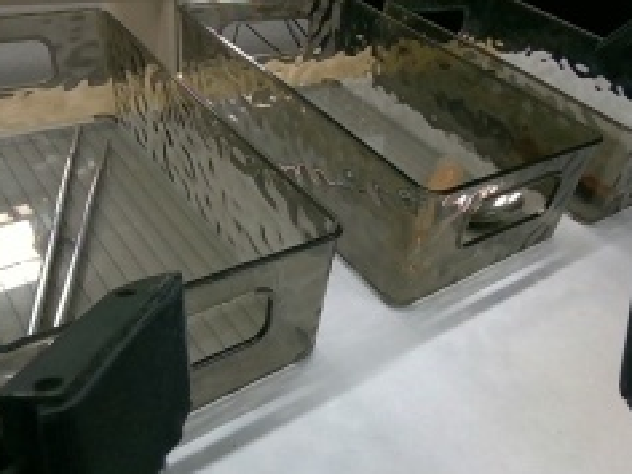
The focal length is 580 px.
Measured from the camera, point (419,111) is 46.9cm away.
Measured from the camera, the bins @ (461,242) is 30.9cm away.
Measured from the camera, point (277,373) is 27.0cm away.
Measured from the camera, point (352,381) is 27.1cm away.
